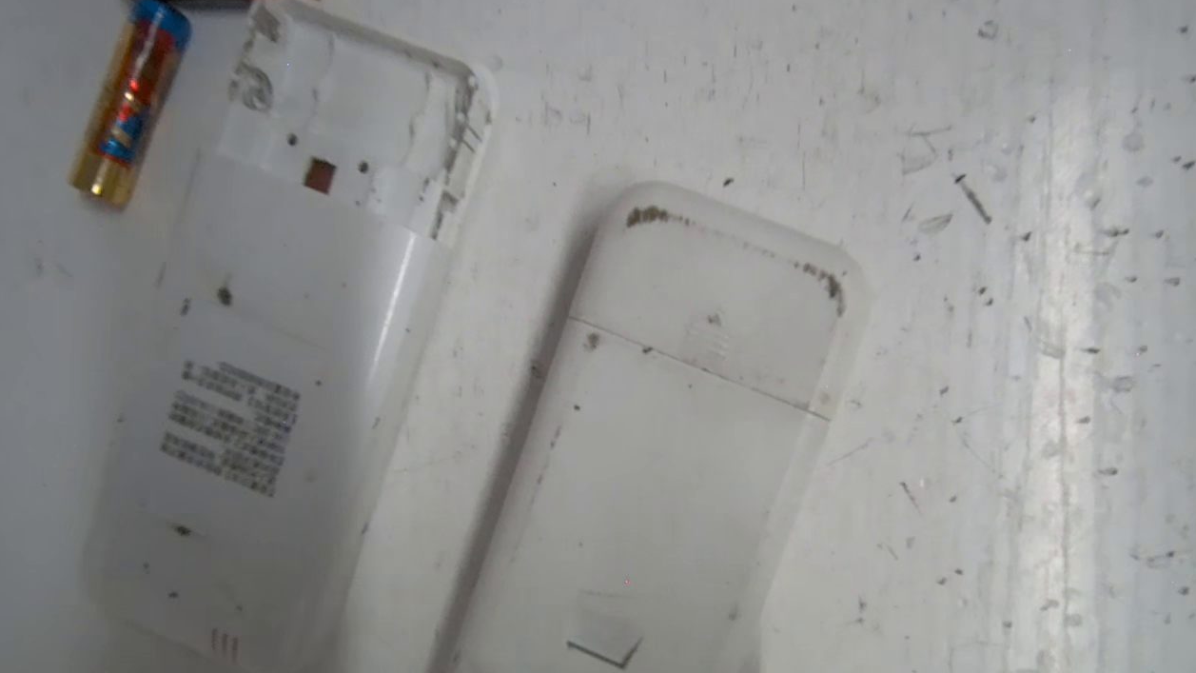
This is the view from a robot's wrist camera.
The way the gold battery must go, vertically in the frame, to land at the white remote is down.
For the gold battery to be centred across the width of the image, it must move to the right.
